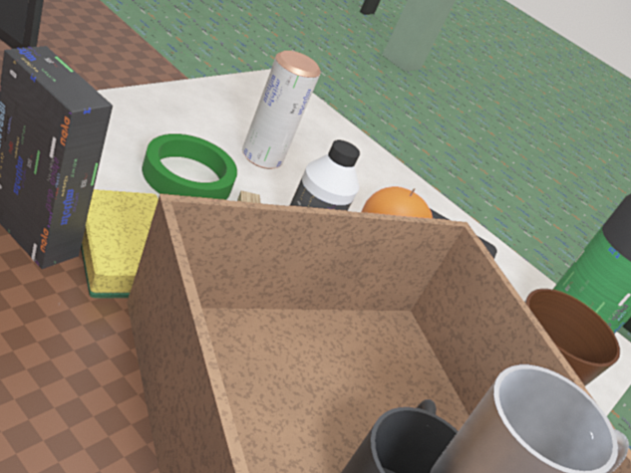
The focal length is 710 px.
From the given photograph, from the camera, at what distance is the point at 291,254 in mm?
616

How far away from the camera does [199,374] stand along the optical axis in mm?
432

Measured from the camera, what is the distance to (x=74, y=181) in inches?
21.84

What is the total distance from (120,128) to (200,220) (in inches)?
11.70

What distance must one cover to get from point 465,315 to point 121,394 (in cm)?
31.7

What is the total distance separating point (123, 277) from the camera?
0.586 meters

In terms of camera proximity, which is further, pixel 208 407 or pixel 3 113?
pixel 3 113

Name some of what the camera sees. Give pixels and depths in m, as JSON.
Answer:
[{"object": "mug", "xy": [402, 443], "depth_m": 0.540}, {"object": "can", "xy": [280, 109], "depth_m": 0.794}, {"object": "box", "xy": [45, 153], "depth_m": 0.541}]

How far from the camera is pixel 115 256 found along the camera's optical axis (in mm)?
595

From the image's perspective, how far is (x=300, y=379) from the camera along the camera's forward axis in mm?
604

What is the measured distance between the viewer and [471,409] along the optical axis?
2.118ft

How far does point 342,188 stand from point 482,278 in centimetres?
16.2

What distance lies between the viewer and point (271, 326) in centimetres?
64.1

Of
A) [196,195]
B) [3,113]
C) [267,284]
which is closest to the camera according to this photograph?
[3,113]

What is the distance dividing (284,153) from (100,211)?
0.895 ft

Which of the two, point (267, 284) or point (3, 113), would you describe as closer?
point (3, 113)

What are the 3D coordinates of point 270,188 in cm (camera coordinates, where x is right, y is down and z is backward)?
(-5.2, -5.5, -81.8)

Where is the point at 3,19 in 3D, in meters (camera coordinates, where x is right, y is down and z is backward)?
(-0.278, -0.194, -0.626)
